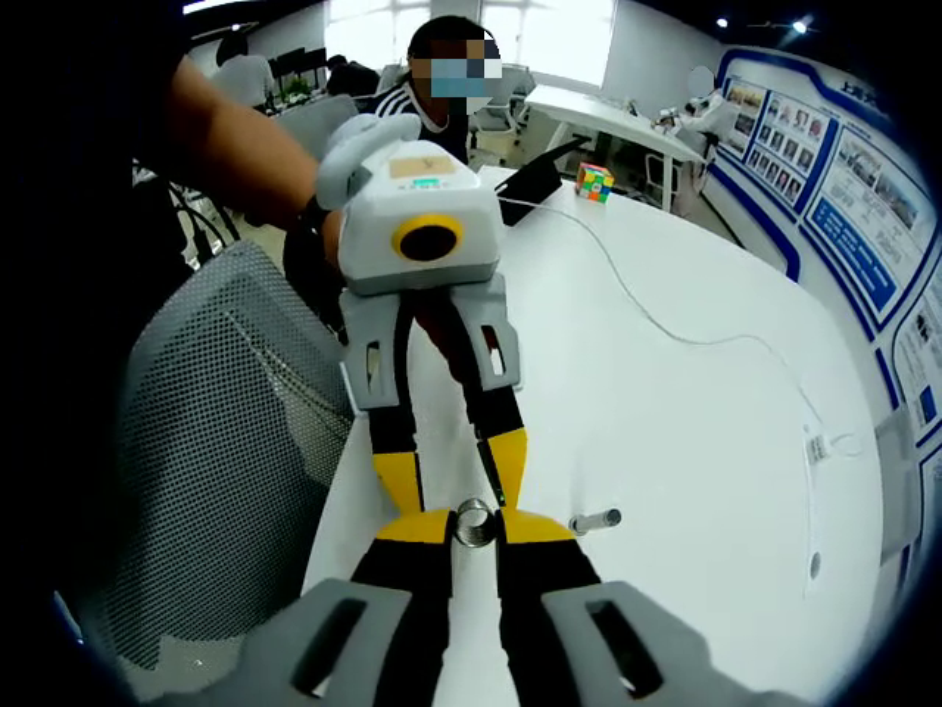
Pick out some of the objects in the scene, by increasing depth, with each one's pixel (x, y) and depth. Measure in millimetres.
- small silver cylinder: [580, 523]; 192 mm
- colorful puzzle cube: [592, 183]; 473 mm
- white desk: [568, 108]; 1294 mm

